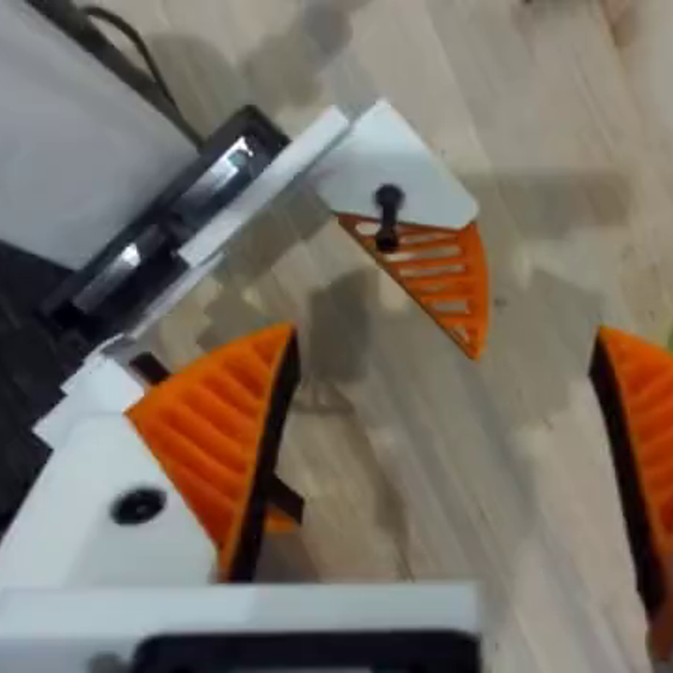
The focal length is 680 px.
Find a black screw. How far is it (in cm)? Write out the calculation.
Pixel: (386, 202)
Endpoints: (389, 184), (389, 251)
Span in pixels = 251 − 184 = 67 px
Actual span ≈ 2.3 cm
Distance = focal length × actual span / span in pixels = 680 × 2.3 / 67 = 23.3 cm
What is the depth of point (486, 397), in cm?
43.6
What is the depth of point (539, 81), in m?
0.397
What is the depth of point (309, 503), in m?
0.451
